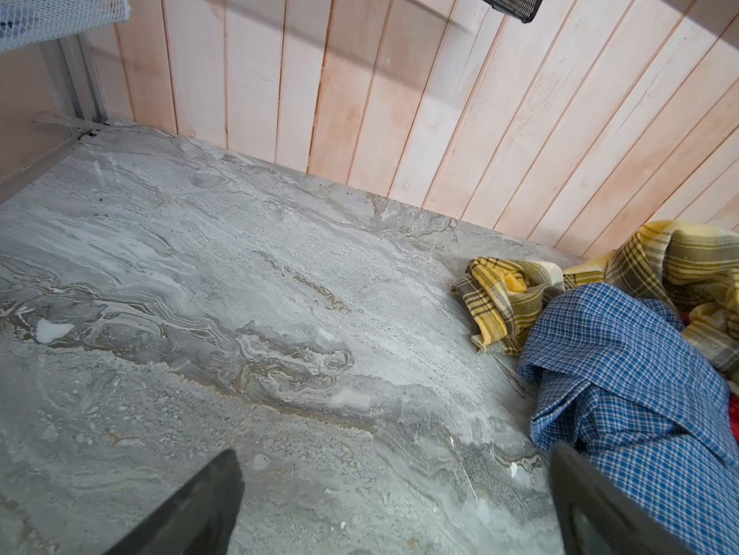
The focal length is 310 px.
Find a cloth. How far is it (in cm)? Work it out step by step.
Position in the image: (505, 290)
Edges: (502, 351), (509, 259)
Span in pixels = √((509 - 502)² + (351 - 259)²) = 92 px
Real span ≈ 11.1 cm
Depth = focal length × real span / span in pixels = 310 × 11.1 / 92 = 37.4 cm
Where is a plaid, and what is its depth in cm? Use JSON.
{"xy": [705, 264], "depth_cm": 36.1}
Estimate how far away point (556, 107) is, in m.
0.459
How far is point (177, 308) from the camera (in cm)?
27.0
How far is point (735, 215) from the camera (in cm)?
59.7
